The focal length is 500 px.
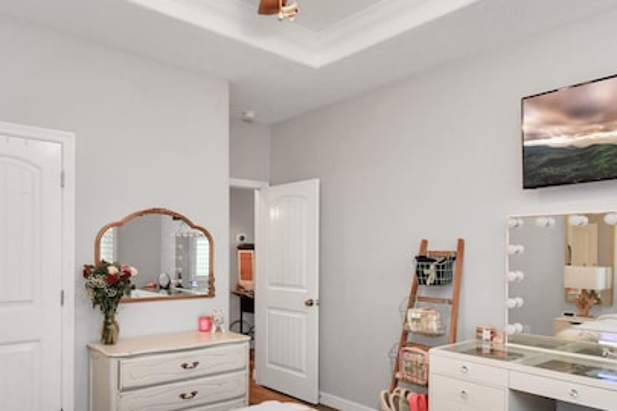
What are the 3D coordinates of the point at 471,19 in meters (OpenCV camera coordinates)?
(0.88, -1.01, 2.93)

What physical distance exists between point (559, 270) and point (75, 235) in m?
2.82

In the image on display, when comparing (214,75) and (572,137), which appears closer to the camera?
(572,137)

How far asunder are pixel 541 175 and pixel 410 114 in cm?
109

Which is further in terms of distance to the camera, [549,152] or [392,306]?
[392,306]

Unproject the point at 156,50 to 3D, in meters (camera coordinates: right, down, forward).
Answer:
(-0.98, -0.98, 3.24)

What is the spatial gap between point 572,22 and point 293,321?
9.70 ft

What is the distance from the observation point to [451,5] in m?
2.85

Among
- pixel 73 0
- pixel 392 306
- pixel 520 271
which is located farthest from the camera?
pixel 392 306

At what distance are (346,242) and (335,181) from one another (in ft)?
1.74

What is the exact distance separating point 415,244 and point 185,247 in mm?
1640

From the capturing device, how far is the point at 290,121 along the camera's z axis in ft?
15.8

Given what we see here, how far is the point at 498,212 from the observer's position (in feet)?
10.7

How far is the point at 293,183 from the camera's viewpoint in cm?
456

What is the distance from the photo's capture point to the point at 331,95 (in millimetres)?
4172

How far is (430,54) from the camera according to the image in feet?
11.1

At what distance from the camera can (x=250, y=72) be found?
3.62 m

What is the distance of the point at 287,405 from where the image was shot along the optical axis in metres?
2.10

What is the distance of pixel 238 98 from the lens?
419 cm

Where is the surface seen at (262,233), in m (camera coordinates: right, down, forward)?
(-0.44, 0.27, 4.80)

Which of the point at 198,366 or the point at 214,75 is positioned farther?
the point at 214,75

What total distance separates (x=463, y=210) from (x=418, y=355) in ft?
3.29

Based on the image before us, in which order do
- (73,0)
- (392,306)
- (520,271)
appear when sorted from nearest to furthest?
(73,0)
(520,271)
(392,306)
